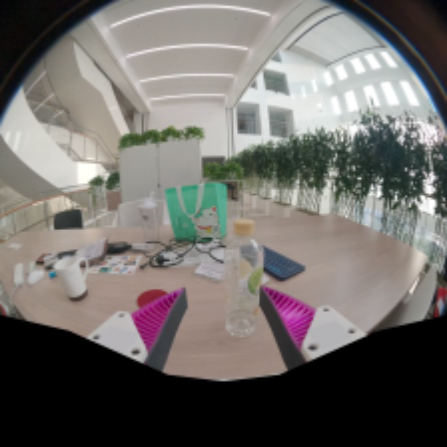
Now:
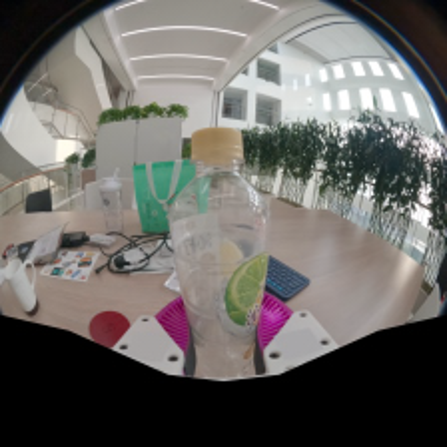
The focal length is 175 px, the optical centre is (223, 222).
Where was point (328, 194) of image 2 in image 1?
[341, 200]
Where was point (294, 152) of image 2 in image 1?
[307, 163]
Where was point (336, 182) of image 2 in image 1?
[347, 187]
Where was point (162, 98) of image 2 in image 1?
[177, 119]
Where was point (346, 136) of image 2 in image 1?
[352, 140]
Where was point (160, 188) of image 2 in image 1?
[189, 206]
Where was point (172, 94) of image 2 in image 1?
[186, 114]
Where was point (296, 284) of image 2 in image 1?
[292, 269]
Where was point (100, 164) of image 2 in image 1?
[124, 186]
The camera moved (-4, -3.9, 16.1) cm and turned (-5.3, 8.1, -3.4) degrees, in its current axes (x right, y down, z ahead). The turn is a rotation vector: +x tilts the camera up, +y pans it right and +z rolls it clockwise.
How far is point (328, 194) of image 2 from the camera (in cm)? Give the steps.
Same point in image 1: (341, 200)
Lens distortion: too large to triangulate
Depth by eye ≈ 220.6 cm
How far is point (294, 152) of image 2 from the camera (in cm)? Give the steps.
Same point in image 1: (307, 163)
Lens distortion: too large to triangulate
Depth by eye ≈ 265.0 cm
